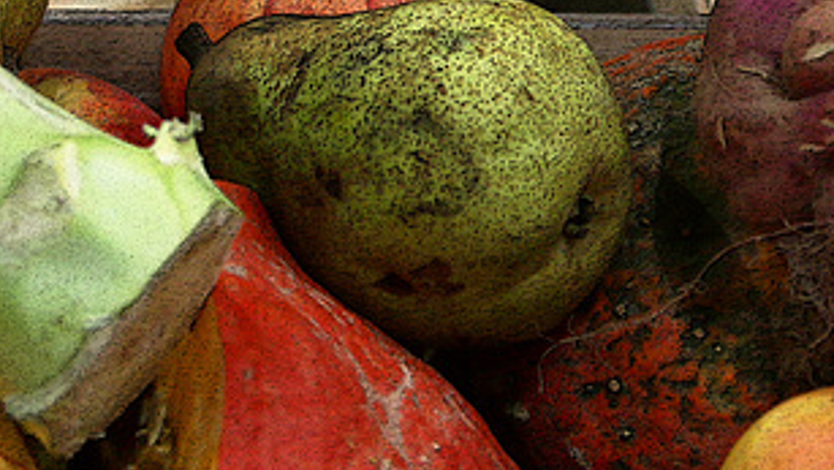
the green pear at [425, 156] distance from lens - 32.1 cm.
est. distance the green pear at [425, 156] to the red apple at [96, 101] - 8.2 cm.
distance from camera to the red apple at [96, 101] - 35.8 cm.
